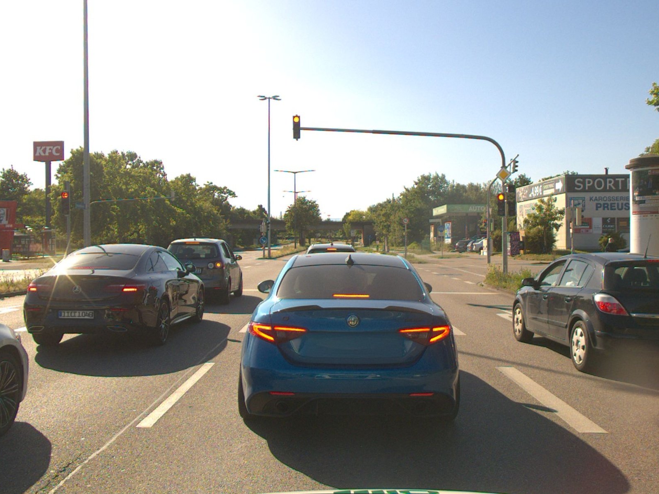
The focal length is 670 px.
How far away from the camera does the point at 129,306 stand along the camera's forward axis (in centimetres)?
902

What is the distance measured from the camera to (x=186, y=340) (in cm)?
1043

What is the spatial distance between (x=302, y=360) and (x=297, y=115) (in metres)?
20.5

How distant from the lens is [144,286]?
30.4ft

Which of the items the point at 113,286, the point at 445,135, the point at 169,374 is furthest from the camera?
the point at 445,135

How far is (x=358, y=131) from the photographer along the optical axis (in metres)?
25.1

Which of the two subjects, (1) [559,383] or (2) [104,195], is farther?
(2) [104,195]

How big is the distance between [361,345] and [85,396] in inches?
127

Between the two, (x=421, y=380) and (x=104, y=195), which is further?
(x=104, y=195)

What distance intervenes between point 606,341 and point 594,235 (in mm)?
51323

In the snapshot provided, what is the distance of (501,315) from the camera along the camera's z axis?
14.8 metres

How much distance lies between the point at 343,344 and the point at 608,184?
55.5 m

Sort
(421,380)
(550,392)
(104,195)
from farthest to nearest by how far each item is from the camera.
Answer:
(104,195)
(550,392)
(421,380)

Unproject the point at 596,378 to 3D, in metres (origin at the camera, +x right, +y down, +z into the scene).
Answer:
(3.15, 1.48, 7.76)

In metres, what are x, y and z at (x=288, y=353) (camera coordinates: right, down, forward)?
(-0.31, 0.76, 4.99)

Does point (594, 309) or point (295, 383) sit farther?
point (594, 309)

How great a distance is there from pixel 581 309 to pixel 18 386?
6.44 m

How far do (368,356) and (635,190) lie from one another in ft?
68.4

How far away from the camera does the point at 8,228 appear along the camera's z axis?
72.0 m

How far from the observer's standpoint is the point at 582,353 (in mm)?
8295

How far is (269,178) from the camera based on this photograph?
6188 cm

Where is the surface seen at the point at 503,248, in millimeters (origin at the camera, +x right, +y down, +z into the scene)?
(16575, 170, 62802)

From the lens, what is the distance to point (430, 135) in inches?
988
